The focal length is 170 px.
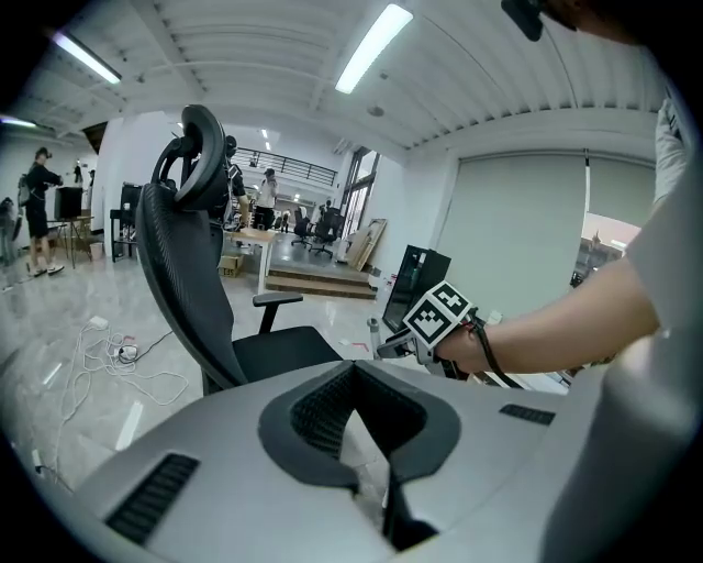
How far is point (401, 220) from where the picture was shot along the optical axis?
288.8 centimetres

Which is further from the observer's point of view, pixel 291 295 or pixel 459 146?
pixel 459 146

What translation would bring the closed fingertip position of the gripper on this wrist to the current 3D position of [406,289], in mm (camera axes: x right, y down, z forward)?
(640, 46, 1776)

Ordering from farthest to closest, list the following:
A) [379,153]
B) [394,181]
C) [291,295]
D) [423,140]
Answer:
[394,181] → [379,153] → [423,140] → [291,295]

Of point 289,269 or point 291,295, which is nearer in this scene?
point 291,295

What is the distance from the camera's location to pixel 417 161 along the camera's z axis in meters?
2.495

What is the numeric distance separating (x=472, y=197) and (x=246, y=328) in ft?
10.137

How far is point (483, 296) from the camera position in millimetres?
1675

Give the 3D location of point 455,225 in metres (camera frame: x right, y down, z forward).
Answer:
(1.479, -0.790, 2.085)

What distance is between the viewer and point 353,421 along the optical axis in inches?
32.65

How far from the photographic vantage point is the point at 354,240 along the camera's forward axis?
401.3 centimetres

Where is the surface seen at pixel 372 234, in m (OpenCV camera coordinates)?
(0.469, -1.022, 3.554)

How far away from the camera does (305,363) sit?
669 millimetres

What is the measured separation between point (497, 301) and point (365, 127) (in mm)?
3318

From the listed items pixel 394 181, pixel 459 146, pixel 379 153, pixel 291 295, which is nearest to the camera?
pixel 291 295

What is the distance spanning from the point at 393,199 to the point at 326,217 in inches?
62.62

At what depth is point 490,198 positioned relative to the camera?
1.604 meters

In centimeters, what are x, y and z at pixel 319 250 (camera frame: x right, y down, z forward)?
(-84.1, -80.7, 422.0)

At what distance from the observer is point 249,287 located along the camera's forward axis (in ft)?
6.881

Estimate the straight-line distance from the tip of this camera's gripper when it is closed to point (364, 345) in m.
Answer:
1.609

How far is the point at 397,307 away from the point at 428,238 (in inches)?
45.92

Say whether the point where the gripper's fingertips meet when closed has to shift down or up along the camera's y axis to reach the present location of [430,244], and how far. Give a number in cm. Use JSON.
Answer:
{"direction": "up", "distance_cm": 59.8}

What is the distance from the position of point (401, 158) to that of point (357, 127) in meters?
1.019

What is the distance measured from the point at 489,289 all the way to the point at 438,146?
87.16 inches

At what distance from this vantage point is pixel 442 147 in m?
1.937

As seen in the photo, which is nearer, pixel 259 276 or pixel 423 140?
pixel 259 276

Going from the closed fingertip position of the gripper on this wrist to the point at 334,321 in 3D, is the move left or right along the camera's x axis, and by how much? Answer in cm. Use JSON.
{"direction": "left", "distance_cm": 20.7}
